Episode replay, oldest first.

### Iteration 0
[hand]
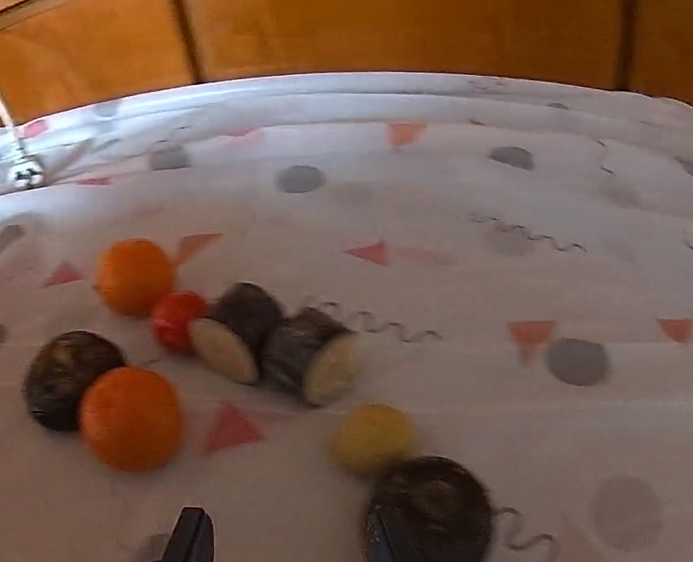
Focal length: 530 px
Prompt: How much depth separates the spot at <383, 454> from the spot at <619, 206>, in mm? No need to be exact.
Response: About 119 mm.


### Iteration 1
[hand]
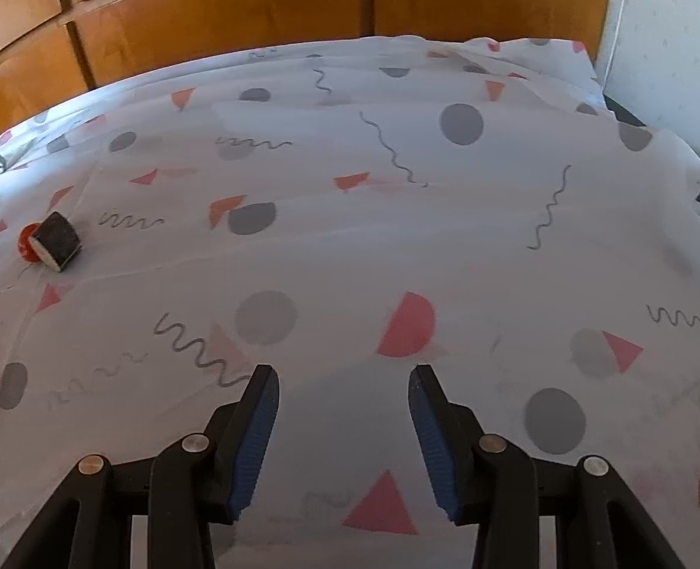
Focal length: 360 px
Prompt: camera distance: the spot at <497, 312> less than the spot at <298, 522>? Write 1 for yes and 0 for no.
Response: 0

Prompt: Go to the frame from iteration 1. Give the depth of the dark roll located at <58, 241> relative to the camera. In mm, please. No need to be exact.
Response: Estimated at 181 mm.

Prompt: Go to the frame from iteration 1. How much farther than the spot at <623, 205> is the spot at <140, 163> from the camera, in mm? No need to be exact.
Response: My estimate is 59 mm.

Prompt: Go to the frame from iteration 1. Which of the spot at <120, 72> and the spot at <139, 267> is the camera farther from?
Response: The spot at <120, 72> is more distant.

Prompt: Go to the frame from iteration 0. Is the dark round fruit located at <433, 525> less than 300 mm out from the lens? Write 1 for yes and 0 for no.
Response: 1

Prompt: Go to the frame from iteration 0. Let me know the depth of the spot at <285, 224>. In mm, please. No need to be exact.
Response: Roughly 305 mm from the viewpoint.

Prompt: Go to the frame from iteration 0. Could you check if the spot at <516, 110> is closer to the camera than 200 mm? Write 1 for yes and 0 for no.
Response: 0

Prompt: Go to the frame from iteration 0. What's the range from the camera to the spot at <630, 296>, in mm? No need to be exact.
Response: 248 mm from the camera.

